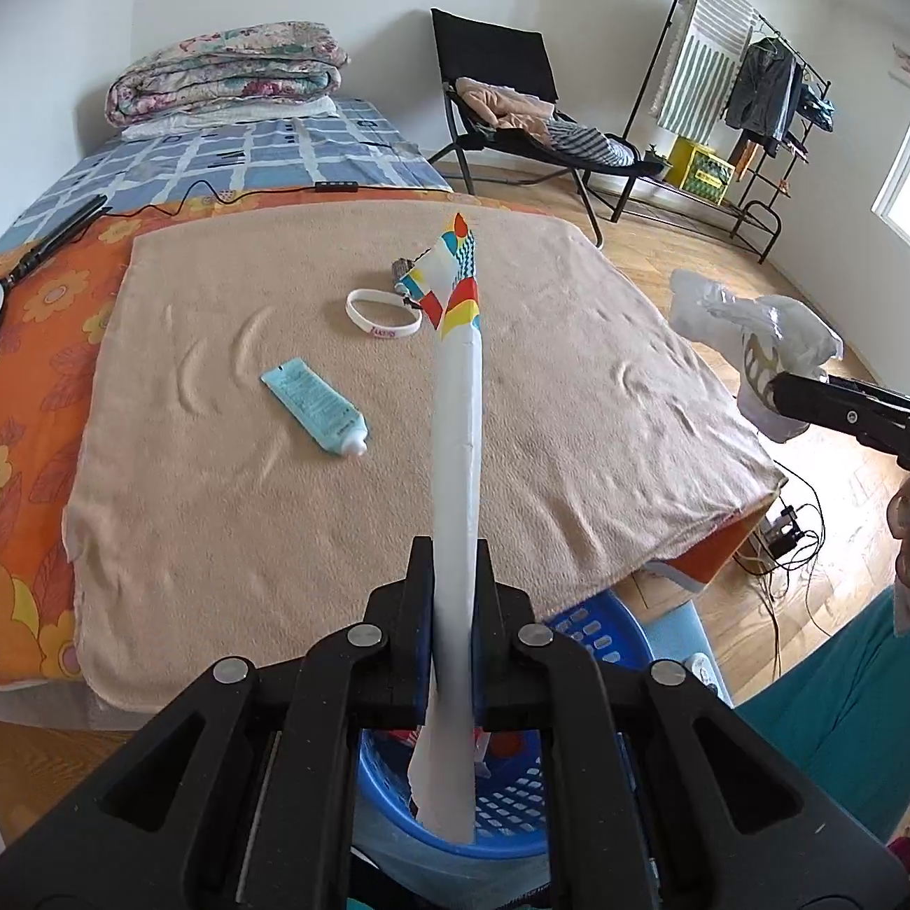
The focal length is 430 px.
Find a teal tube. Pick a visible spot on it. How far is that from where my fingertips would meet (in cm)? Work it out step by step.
Where the fingertips would meet: at (445, 554), depth ≈ 13.1 cm
Teal tube: at (314, 407), depth ≈ 29.6 cm
Ahead = object depth − fingertip depth = 29.6 − 13.1 = 16.5 cm
Right of the fingertips ≈ -9.3 cm
Down from the fingertips ≈ -5.9 cm
Distance = √(ahead² + right² + down²) = √(16.5² + (-9.3)² + (-5.9)²) = 19.8 cm
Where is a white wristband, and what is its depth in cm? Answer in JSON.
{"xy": [383, 323], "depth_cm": 37.9}
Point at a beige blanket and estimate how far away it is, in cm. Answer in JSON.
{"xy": [236, 526], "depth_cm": 24.2}
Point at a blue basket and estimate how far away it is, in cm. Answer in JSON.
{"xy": [516, 799], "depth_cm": 30.9}
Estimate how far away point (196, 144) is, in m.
0.746
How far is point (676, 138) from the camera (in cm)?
155.7
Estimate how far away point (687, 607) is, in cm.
59.0
